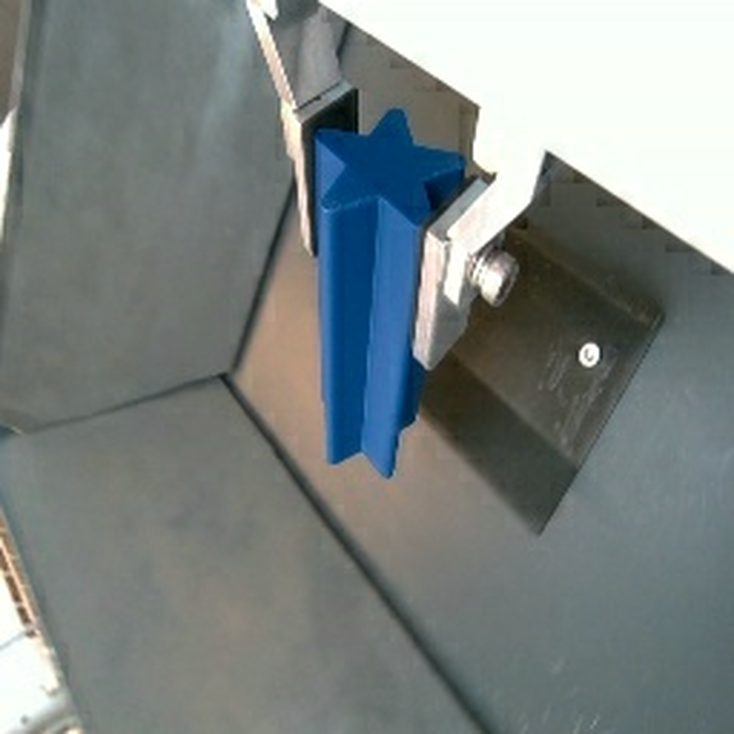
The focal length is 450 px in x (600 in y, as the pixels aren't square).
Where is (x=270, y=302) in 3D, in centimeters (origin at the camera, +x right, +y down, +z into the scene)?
(-8.0, -4.4, 40.6)

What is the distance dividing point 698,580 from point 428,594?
6.40 inches

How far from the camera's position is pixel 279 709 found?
31.3 cm

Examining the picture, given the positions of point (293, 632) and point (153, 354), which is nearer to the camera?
point (293, 632)

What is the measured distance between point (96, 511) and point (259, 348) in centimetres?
17.9

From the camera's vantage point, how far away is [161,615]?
34.9 centimetres

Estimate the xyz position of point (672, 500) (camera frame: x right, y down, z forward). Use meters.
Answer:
(0.169, 0.054, 0.239)

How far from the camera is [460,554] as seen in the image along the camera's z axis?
1.018 feet

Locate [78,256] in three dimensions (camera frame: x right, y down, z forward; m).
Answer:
(-0.245, -0.072, 0.388)

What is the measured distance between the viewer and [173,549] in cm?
37.1

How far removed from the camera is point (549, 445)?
26.7cm

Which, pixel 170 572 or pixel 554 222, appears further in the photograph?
pixel 170 572

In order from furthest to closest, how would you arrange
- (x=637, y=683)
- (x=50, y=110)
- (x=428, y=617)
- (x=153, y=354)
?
1. (x=153, y=354)
2. (x=50, y=110)
3. (x=428, y=617)
4. (x=637, y=683)

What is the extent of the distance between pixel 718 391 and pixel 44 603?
48.0cm

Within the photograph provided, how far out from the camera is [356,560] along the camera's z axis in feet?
1.182

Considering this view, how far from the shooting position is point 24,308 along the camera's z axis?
401 mm

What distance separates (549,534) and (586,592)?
1.22 inches

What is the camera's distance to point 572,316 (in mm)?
258

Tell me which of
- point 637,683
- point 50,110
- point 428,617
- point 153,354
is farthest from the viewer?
point 153,354

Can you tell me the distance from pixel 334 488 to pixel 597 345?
21.5cm

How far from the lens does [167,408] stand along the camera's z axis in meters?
0.434

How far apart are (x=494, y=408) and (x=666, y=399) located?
3.58 inches

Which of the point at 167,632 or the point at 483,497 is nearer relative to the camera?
the point at 483,497
